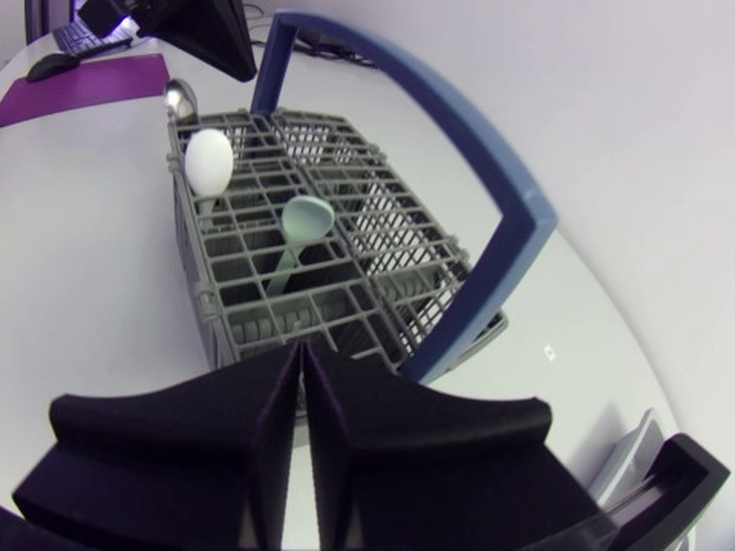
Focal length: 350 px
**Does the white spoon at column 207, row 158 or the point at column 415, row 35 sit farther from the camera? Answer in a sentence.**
Checking the white spoon at column 207, row 158 against the point at column 415, row 35, the farther from the camera turns out to be the point at column 415, row 35.

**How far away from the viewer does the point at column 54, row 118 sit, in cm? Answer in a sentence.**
The camera is separated from the point at column 54, row 118 by 31.7cm.

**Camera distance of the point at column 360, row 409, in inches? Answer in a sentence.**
From the viewpoint of this photo, the point at column 360, row 409 is 2.1in away.

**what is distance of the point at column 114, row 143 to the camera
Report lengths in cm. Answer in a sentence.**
The camera sees the point at column 114, row 143 at a depth of 32.8cm.

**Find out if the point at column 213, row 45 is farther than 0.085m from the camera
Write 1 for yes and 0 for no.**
1

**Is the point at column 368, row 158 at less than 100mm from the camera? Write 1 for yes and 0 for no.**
0

